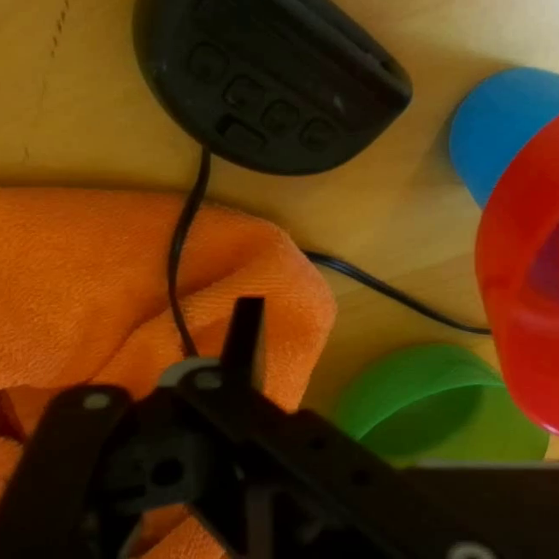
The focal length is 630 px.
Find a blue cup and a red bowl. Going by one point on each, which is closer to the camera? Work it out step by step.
Blue cup: at (515, 119), depth ≈ 23.0 cm
Red bowl: at (553, 372), depth ≈ 20.1 cm
Comparison: 20.1 < 23.0
Closer: red bowl
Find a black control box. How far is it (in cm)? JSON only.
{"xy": [270, 72], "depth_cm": 20.8}
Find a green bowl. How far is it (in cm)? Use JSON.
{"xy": [476, 422], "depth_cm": 38.2}
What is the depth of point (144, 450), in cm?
11.0
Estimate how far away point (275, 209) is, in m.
0.280
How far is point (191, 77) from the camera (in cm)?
20.5
